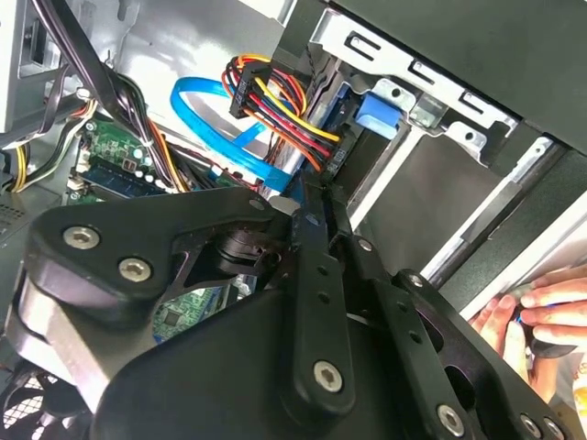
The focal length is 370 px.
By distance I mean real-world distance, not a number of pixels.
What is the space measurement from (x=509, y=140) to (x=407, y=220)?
0.116 meters

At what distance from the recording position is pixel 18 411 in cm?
30.5

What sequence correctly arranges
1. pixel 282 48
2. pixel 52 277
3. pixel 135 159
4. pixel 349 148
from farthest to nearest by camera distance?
pixel 135 159 → pixel 349 148 → pixel 282 48 → pixel 52 277

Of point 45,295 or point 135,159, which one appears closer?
point 45,295

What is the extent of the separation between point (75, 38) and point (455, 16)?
15.9 cm

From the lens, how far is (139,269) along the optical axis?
0.228ft

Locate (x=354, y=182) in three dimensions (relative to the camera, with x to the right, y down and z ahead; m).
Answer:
(0.028, -0.016, 0.164)

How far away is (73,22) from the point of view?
0.161m

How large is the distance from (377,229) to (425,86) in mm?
173

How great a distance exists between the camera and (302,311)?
0.074 metres

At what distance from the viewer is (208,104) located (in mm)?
300

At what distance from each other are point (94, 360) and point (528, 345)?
413 mm

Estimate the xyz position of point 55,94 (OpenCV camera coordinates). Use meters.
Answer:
(-0.141, -0.074, 0.215)

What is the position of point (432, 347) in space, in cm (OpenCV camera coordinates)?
(3.2, 3.0, 8.2)

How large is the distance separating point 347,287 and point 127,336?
0.220ft

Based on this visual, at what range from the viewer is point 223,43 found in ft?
0.905

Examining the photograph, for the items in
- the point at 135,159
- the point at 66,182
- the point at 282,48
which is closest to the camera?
the point at 282,48

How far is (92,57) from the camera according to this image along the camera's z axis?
17.1 centimetres

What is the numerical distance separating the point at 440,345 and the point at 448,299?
0.070m

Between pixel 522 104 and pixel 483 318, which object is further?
pixel 483 318

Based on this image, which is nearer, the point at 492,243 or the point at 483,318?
the point at 492,243

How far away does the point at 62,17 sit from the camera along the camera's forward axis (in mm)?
158

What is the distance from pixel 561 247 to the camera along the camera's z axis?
358mm
